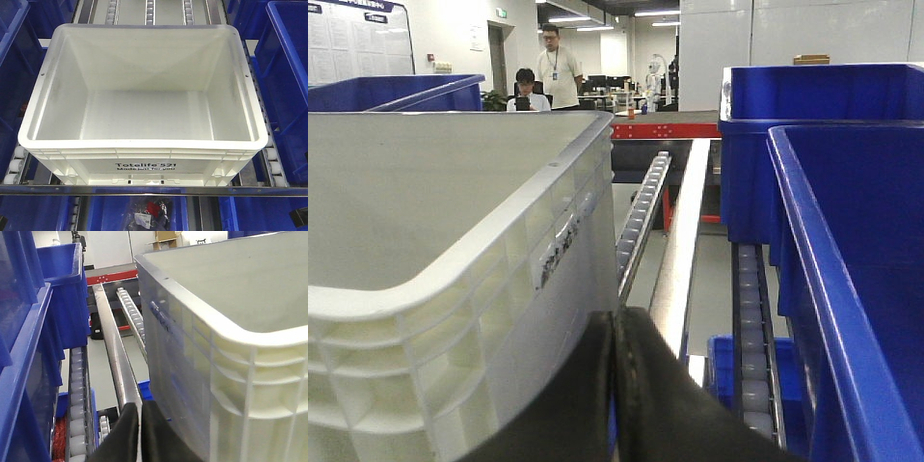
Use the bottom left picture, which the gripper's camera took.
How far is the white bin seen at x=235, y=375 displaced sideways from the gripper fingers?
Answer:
Maybe 5.7 cm right.
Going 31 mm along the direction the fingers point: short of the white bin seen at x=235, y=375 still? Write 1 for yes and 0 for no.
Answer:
1
